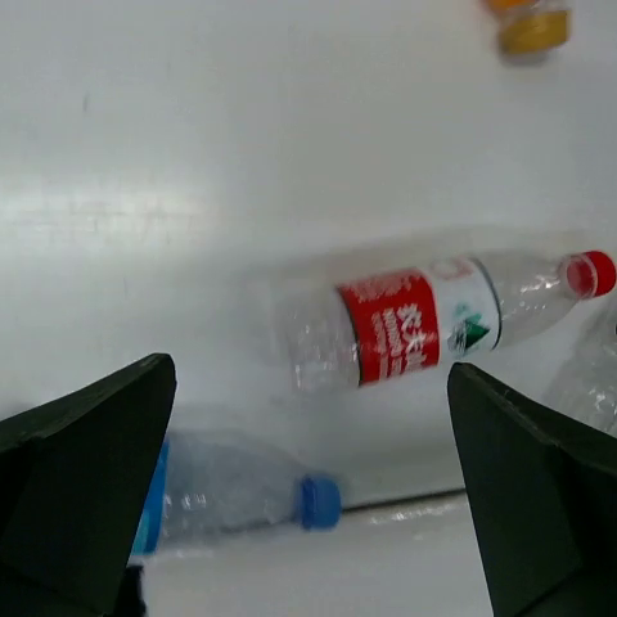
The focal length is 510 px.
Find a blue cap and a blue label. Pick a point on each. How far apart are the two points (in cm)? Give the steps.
Blue cap: at (319, 513), depth: about 32.2 cm
Blue label: at (147, 536), depth: about 26.4 cm
Offset in the image plane: about 9.0 cm
Depth offset = 32.2 - 26.4 = 5.8 cm
Straight-line distance = sqrt(offset in the image plane^2 + depth offset^2) = sqrt(9.0^2 + 5.8^2) = 10.7 cm
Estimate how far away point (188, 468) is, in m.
0.325
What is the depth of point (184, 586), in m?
0.334
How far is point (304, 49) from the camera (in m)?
0.312
